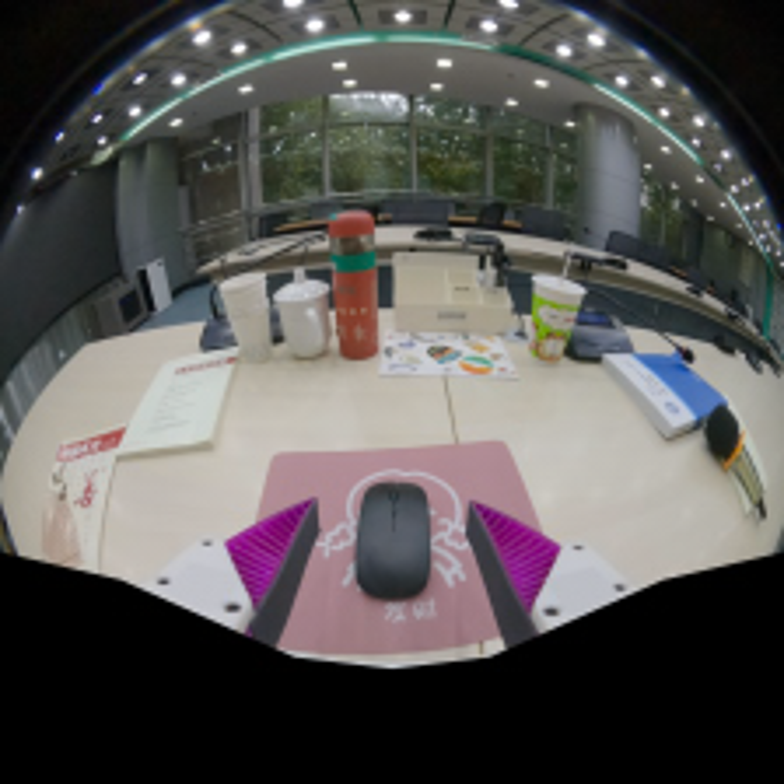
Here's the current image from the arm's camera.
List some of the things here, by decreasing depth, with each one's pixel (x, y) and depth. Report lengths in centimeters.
1. beige box: [432, 292]; 56.0 cm
2. sticker sheet: [407, 355]; 49.0 cm
3. white ceramic mug: [302, 306]; 42.3 cm
4. white cup: [246, 299]; 41.7 cm
5. green paper cup: [554, 299]; 39.6 cm
6. red thermos bottle: [351, 236]; 37.7 cm
7. white paper notepad: [183, 404]; 37.7 cm
8. black computer mouse: [393, 519]; 22.4 cm
9. pink mouse pad: [327, 614]; 18.2 cm

